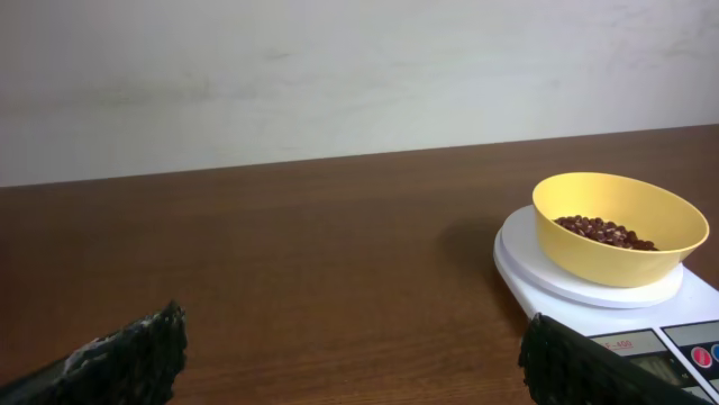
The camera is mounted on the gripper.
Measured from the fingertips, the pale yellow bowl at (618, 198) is 34.2 cm away.
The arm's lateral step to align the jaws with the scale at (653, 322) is 21.9 cm right.
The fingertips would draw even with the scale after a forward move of 13.2 cm.
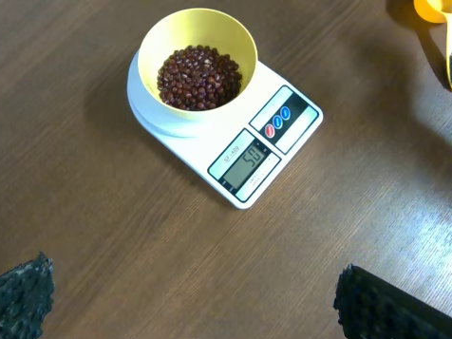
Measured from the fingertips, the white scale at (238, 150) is 26.2 cm away.
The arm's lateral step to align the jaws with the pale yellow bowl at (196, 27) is 0.4 cm left.
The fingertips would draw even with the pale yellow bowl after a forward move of 30.3 cm.
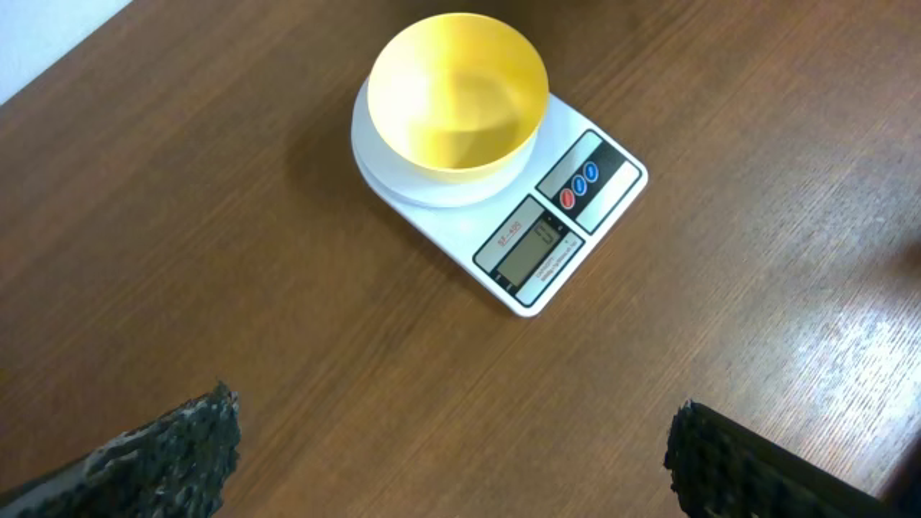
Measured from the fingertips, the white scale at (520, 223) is 26.4 cm away.
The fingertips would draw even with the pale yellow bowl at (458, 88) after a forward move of 30.5 cm.
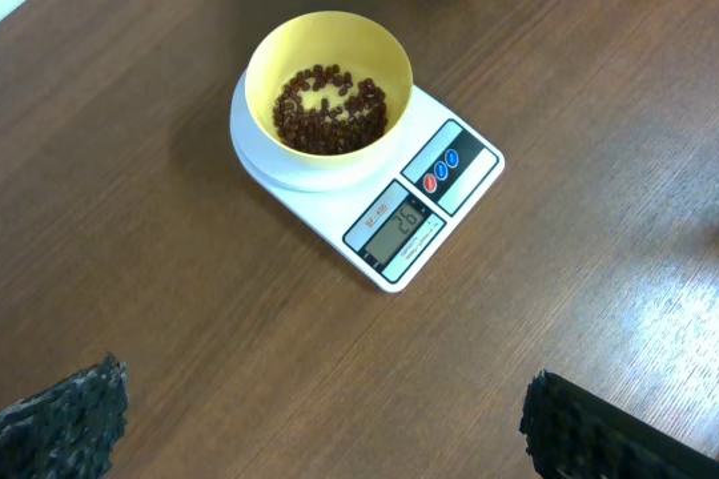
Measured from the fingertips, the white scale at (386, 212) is 26.1 cm away.
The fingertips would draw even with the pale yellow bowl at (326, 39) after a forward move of 30.4 cm.
